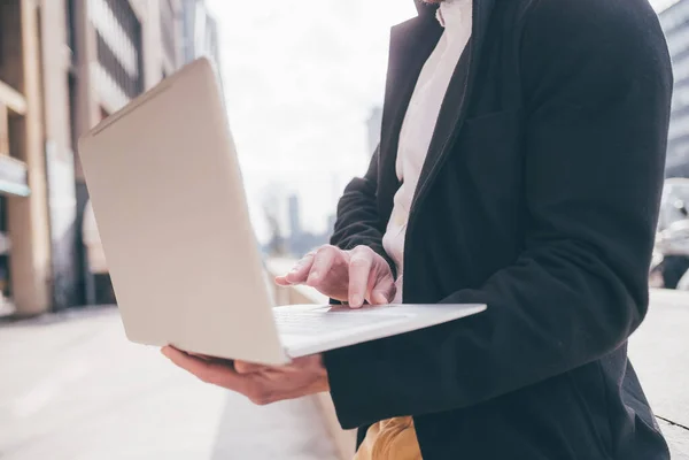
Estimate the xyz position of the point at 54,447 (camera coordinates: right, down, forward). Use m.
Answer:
(-1.65, 1.24, 3.13)

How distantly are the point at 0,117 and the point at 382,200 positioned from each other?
10980 mm

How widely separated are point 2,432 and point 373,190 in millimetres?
3436

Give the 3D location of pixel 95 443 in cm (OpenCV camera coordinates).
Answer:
(-143, 123, 316)

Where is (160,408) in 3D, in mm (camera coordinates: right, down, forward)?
(-1282, 1242, 3822)

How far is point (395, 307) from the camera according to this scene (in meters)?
0.64

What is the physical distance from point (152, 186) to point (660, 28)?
0.58m

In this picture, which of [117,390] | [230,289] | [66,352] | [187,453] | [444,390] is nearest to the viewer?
[230,289]

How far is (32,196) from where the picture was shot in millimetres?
10773

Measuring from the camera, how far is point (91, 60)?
13453 mm

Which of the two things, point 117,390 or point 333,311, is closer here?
point 333,311

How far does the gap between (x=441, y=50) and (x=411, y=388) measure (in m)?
0.61

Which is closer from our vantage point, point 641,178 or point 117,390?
point 641,178

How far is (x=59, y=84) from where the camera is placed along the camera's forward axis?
11969 mm

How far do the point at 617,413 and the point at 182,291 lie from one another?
523 millimetres

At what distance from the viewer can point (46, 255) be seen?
11289mm

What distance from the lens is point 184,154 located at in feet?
1.61

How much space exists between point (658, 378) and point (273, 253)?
15.7m

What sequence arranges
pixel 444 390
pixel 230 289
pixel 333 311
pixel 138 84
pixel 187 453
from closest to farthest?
pixel 230 289
pixel 444 390
pixel 333 311
pixel 187 453
pixel 138 84

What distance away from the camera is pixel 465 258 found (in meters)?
0.68

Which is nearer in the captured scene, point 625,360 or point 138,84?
point 625,360

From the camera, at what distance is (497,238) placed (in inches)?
26.5

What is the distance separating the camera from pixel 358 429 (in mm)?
909
